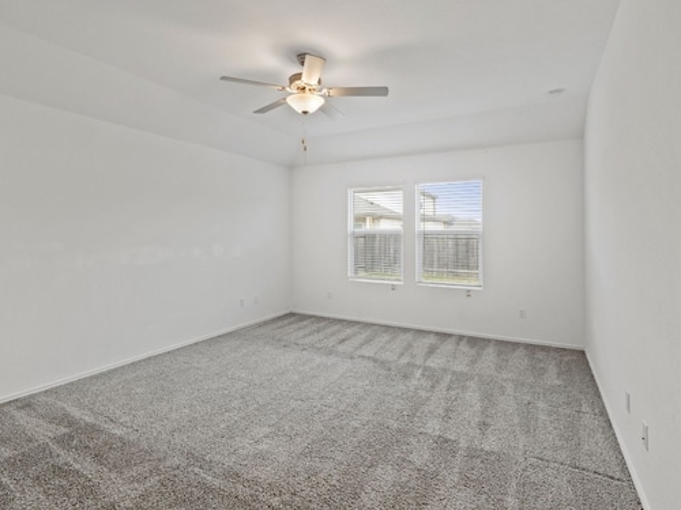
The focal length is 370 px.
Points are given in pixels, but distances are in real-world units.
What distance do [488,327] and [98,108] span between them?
5.13 m

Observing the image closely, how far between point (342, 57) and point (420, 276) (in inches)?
132

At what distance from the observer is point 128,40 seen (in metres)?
2.64

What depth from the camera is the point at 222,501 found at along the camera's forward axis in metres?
1.98

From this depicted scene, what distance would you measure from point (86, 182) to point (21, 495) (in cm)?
268

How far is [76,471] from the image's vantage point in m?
2.22

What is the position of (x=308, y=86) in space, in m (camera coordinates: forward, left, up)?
(2.89, 0.25, 1.35)

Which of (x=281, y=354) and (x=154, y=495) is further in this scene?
(x=281, y=354)

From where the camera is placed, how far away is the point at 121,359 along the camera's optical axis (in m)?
3.99

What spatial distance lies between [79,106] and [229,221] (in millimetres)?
2210

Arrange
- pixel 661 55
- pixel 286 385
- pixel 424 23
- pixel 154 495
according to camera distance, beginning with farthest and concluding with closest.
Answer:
pixel 286 385 > pixel 424 23 > pixel 154 495 > pixel 661 55

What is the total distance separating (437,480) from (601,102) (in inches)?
117

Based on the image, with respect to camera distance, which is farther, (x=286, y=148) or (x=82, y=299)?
(x=286, y=148)

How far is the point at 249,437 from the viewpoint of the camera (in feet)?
8.52

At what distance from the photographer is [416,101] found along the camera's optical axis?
3.82 metres

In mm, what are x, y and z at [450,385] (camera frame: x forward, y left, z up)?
(3443, -1013, -1198)

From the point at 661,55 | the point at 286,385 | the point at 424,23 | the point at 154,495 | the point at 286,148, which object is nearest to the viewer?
the point at 661,55

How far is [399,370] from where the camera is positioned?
12.5ft

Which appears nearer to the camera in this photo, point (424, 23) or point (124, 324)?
point (424, 23)

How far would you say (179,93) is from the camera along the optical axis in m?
3.65

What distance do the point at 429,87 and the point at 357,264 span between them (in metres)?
3.08

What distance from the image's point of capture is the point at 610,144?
2491 millimetres

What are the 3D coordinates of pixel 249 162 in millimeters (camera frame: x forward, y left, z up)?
(5505, 1363, 1407)
